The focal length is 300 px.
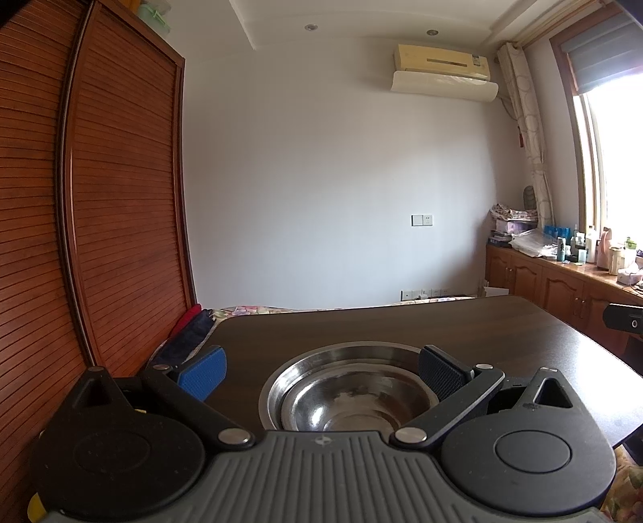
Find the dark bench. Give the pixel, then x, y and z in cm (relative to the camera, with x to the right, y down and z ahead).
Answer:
(402, 326), at (13.3, 8.4, 50.3)

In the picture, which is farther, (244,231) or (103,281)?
(244,231)

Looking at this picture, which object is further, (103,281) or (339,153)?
(339,153)

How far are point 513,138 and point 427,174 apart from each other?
85.8cm

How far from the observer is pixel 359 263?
7.355 feet

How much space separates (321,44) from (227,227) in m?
1.698

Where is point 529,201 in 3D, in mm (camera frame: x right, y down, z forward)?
(1592, -596, 1891)

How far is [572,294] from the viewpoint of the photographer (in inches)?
45.14

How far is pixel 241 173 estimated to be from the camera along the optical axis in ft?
7.114

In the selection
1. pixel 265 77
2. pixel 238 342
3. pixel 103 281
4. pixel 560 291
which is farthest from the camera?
pixel 265 77

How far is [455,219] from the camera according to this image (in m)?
2.088

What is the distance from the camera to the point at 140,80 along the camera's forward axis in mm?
830

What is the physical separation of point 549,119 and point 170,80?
233.2 centimetres

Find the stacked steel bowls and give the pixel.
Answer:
[348, 392]

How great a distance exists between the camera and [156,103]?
3.224ft

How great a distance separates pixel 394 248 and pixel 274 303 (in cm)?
103.5

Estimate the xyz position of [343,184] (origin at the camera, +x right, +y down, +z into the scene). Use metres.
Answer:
(0.129, -0.688, 2.121)

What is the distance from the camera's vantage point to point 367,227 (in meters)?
2.176

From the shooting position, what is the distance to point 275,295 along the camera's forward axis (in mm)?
2365
